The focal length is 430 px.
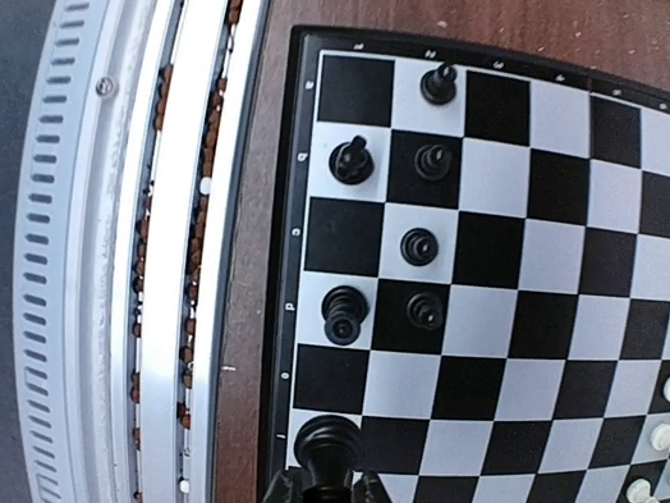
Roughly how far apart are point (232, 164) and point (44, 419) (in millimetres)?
190

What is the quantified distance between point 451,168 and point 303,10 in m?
0.105

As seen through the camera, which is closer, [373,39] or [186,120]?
[373,39]

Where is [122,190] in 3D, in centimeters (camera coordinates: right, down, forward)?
(-10.5, -3.1, 19.7)

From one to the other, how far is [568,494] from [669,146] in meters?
0.191

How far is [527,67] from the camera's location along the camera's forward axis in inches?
6.81

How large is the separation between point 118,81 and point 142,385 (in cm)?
15.8

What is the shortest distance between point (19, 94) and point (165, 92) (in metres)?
0.095

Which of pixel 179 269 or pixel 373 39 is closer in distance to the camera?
pixel 373 39

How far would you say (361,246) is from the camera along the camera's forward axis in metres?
0.180

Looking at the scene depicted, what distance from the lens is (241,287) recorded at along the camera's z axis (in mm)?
201

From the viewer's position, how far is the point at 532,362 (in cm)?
18.2

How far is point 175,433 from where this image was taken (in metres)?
0.207

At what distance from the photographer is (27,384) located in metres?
0.205

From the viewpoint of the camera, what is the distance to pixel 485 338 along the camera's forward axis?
18.2 cm

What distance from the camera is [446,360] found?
18.3 centimetres

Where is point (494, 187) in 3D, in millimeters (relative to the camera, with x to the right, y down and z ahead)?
(68, -27, 177)

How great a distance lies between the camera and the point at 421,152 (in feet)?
0.561

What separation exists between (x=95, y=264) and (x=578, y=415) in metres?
0.256

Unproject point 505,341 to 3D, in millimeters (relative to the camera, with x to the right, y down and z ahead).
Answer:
(76, 40, 182)

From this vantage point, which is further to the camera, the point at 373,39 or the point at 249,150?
the point at 249,150
